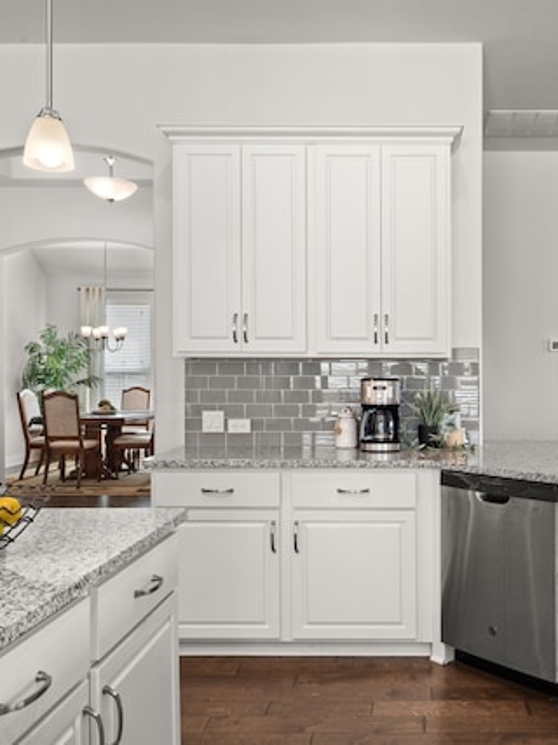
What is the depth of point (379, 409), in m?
3.791
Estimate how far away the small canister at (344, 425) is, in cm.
388.5
